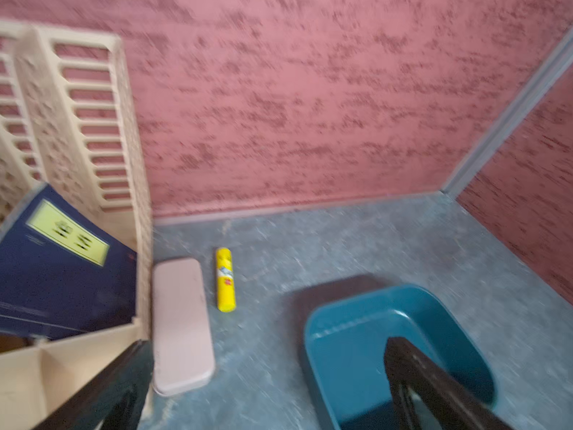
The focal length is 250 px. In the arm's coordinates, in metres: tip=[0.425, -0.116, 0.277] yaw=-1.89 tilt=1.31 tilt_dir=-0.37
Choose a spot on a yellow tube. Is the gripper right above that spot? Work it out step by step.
Yellow tube: at (225, 278)
Spot straight below the gripper: below the picture
Error right in the picture ≈ -0.024 m
Error up in the picture ≈ 0.183 m
Picture right, in the arm's axes = (cos(yaw), sin(yaw)) = (cos(-1.89), sin(-1.89)) = (-0.314, -0.949)
Picture up, in the arm's axes = (-sin(yaw), cos(yaw)) = (0.949, -0.314)
Move = error right × picture right + error up × picture up = -0.024 × (-0.314, -0.949) + 0.183 × (0.949, -0.314) = (0.181, -0.035) m
Target = tip + move = (0.425, -0.116) + (0.181, -0.035) = (0.606, -0.151) m
Distance to move = √(0.181² + (-0.035)²) = 0.184 m
Lined up (within 0.02 m)? 0.184 ≥ 0.02, so no
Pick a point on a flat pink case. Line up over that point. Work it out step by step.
Flat pink case: at (181, 327)
Spot straight below the gripper: below the picture
Error right in the picture ≈ -0.071 m
Error up in the picture ≈ 0.106 m
Picture right, in the arm's axes = (cos(yaw), sin(yaw)) = (cos(-1.89), sin(-1.89)) = (-0.314, -0.949)
Picture up, in the arm's axes = (-sin(yaw), cos(yaw)) = (0.949, -0.314)
Move = error right × picture right + error up × picture up = -0.071 × (-0.314, -0.949) + 0.106 × (0.949, -0.314) = (0.123, 0.034) m
Target = tip + move = (0.425, -0.116) + (0.123, 0.034) = (0.548, -0.082) m
Distance to move = √(0.123² + 0.034²) = 0.128 m
Lined up before the move (within 0.02 m)? 0.128 ≥ 0.02, so no
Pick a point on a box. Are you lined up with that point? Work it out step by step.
Box: at (357, 334)
Spot straight below the gripper: below the picture
Error right in the picture ≈ 0.191 m
Error up in the picture ≈ 0.129 m
Picture right, in the arm's axes = (cos(yaw), sin(yaw)) = (cos(-1.89), sin(-1.89)) = (-0.314, -0.949)
Picture up, in the arm's axes = (-sin(yaw), cos(yaw)) = (0.949, -0.314)
Move = error right × picture right + error up × picture up = 0.191 × (-0.314, -0.949) + 0.129 × (0.949, -0.314) = (0.062, -0.222) m
Target = tip + move = (0.425, -0.116) + (0.062, -0.222) = (0.487, -0.338) m
Distance to move = √(0.062² + (-0.222)²) = 0.230 m
Lined up (within 0.02 m)? 0.230 ≥ 0.02, so no
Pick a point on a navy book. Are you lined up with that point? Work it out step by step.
Navy book: at (44, 266)
Spot straight below the gripper: below the picture
Error right in the picture ≈ -0.203 m
Error up in the picture ≈ 0.112 m
Picture right, in the arm's axes = (cos(yaw), sin(yaw)) = (cos(-1.89), sin(-1.89)) = (-0.314, -0.949)
Picture up, in the arm's axes = (-sin(yaw), cos(yaw)) = (0.949, -0.314)
Move = error right × picture right + error up × picture up = -0.203 × (-0.314, -0.949) + 0.112 × (0.949, -0.314) = (0.170, 0.157) m
Target = tip + move = (0.425, -0.116) + (0.170, 0.157) = (0.595, 0.041) m
Distance to move = √(0.170² + 0.157²) = 0.231 m
Lined up (within 0.02 m)? 0.231 ≥ 0.02, so no
